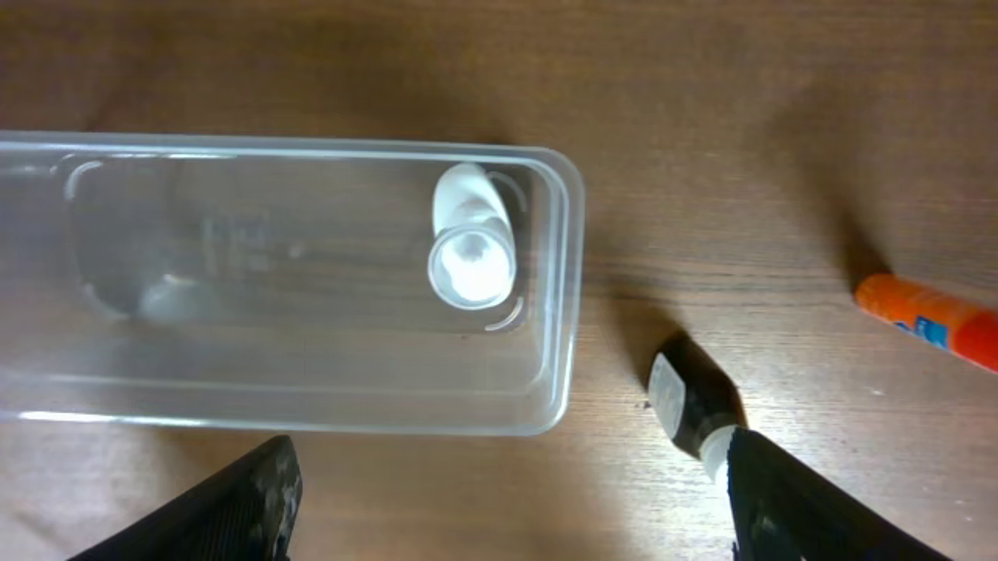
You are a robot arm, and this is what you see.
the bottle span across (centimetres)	3.0
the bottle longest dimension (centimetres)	6.4
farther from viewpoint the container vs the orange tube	container
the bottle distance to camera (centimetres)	19.0
